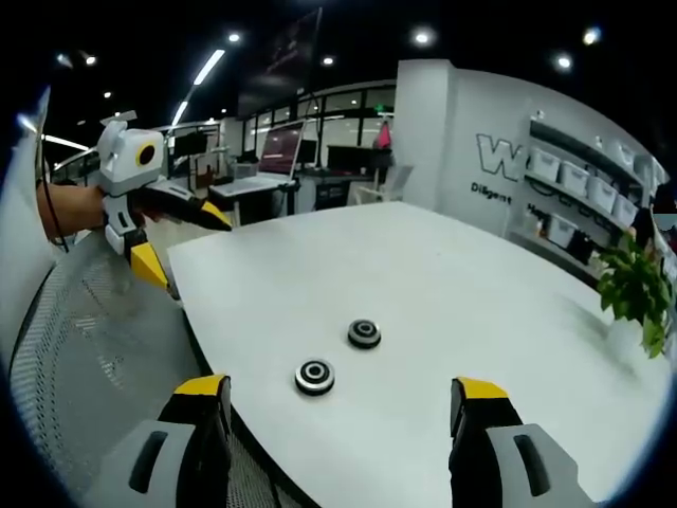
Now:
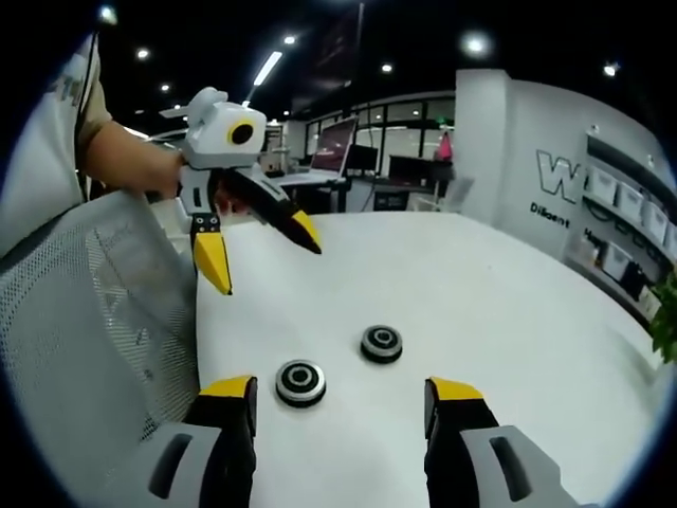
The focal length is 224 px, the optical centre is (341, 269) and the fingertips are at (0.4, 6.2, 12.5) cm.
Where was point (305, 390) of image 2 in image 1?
[319, 381]
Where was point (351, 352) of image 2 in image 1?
[341, 343]
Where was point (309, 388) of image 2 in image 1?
[322, 380]
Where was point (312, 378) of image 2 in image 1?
[324, 372]
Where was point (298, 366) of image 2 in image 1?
[312, 363]
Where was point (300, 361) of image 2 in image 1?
[313, 358]
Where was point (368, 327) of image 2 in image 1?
[352, 322]
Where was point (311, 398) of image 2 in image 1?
[324, 388]
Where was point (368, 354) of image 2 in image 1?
[355, 342]
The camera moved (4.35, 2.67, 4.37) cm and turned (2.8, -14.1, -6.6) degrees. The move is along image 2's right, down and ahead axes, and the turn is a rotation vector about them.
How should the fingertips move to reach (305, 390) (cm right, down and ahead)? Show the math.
Match in image 1: (319, 381)
Lens distortion: significant, but it mostly cancels in the depth
With the camera's turn undone = (319, 381) rotated by (-2.8, 14.1, 6.6) degrees = (361, 395)
Shift in x = 361 - 305 = 56 px
Pixels from centre = 361 - 341 = 20 px
Depth = (focal length * move right - pixels from centre * move ahead) / shift = (224 * 4.35 - 20 * 4.37) / 56 = (974.4 - 87.4) / 56 = 887 / 56 = 15.8 cm
Right of the camera ≈ -2.8 cm
Down from the camera ≈ 9.6 cm
Offset = (right, down, depth) - fingertips = (-2.8, 9.6, 15.8) - (0.4, 6.2, 12.5) = (-3.2, 3.4, 3.3) cm
Is that point where the fingertips would close? no
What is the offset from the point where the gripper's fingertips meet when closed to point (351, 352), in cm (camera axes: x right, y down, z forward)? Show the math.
Match in image 1: (341, 343)
Lens distortion: small
With the camera's turn undone = (341, 343) rotated by (-2.8, 14.1, 6.6) degrees = (388, 360)
Shift in x = 388 - 351 = 37 px
Pixels from centre = 388 - 341 = 47 px
Depth = (focal length * move right - pixels from centre * move ahead) / shift = (224 * 4.35 - 47 * 4.37) / 37 = (974.4 - 205.39) / 37 = 769.01 / 37 = 20.8 cm
Right of the camera ≈ 1.0 cm
Down from the camera ≈ 8.2 cm
Offset = (right, down, depth) - fingertips = (1.0, 8.2, 20.8) - (0.4, 6.2, 12.5) = (0.6, 2.0, 8.3) cm
Is that point where the fingertips would close? no
